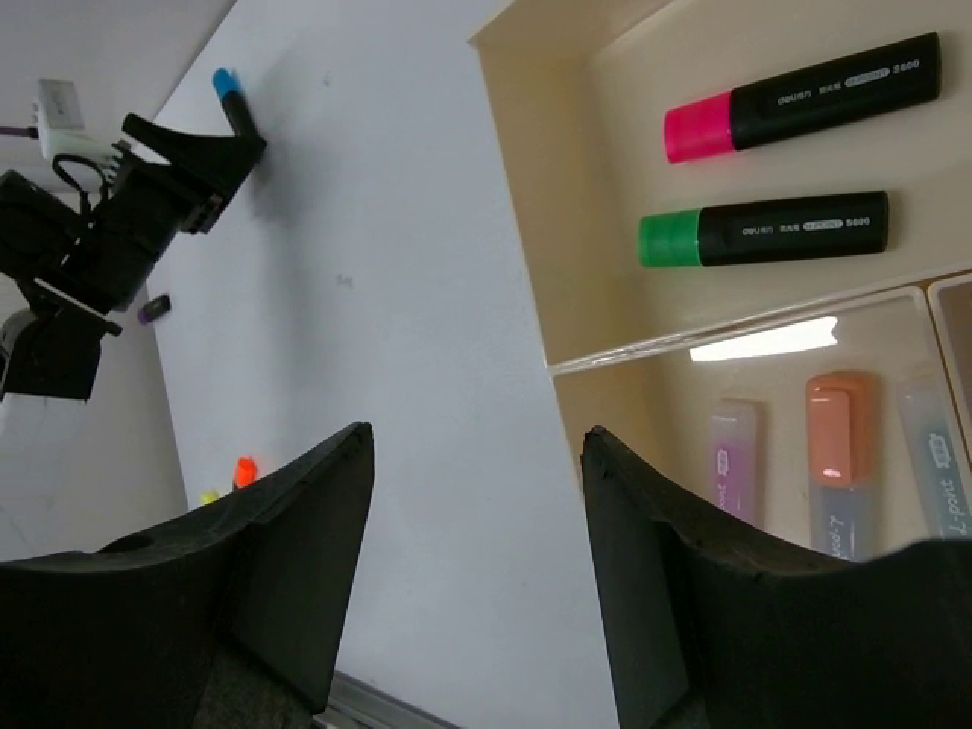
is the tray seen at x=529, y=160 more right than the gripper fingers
Yes.
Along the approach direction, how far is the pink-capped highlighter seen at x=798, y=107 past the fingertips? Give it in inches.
6.0 inches.
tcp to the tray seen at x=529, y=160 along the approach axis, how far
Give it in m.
0.181 metres.
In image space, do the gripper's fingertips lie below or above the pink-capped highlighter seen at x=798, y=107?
Below.
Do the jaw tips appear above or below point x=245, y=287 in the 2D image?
Below.
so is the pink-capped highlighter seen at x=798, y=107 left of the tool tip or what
No.
